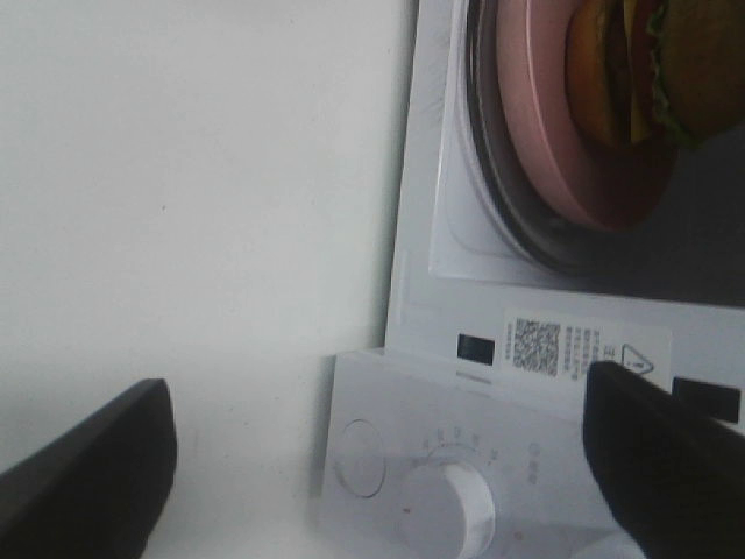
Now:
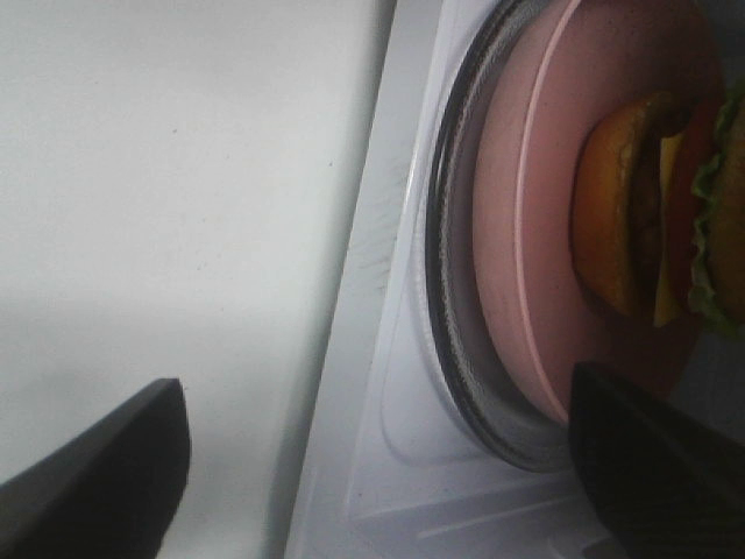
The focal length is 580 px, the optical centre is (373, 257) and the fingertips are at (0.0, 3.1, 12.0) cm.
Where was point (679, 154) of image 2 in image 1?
[636, 9]
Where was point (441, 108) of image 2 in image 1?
out of view
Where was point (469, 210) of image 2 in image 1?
[494, 57]
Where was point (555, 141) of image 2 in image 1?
[550, 16]
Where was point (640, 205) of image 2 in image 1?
[613, 55]
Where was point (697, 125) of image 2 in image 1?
out of view
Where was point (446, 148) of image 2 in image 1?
[475, 16]
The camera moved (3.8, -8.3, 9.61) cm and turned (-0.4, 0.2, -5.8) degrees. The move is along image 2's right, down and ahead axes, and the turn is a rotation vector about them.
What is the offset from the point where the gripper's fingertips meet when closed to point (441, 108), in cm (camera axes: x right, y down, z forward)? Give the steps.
Same point in image 1: out of view, so can't triangulate
Depth by eye ≈ 21.8 cm
Right of the camera = (x - centre x) · depth / focal length = (441 - 373) · 21.8 / 580 = 2.6 cm
Down from the camera = (y - centre y) · depth / focal length = (108 - 257) · 21.8 / 580 = -5.6 cm
From the fingertips = (right, down, depth) - fingertips = (2.6, -5.6, 21.8) - (0.0, 3.1, 12.0) = (2.6, -8.7, 9.8) cm
If I closed now, would that point be between the fingertips? no
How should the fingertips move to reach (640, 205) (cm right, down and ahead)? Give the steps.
Same point in image 1: (613, 55)
Lens distortion: small
With the camera's turn undone = (613, 55) rotated by (0.4, -0.2, 5.8) degrees = (631, 76)
Shift in y = 76 - 205 = -129 px
Pixels from centre = 76 - 257 = -181 px
Depth = (focal length · move down - pixels from centre · move ahead) / shift = (580 · (-8.3) - (-181) · 9.61) / (-129) = (-4814 - (-1739.41)) / (-129) = -3074.59 / (-129) = 23.8 cm
Right of the camera = (x - centre x) · depth / focal length = (640 - 373) · 23.8 / 580 = 11.0 cm
Down from the camera = (y - centre y) · depth / focal length = (205 - 257) · 23.8 / 580 = -2.1 cm
From the fingertips = (right, down, depth) - fingertips = (11.0, -2.1, 23.8) - (0.0, 3.1, 12.0) = (11.0, -5.2, 11.8) cm
If I closed now, would that point be between the fingertips? no
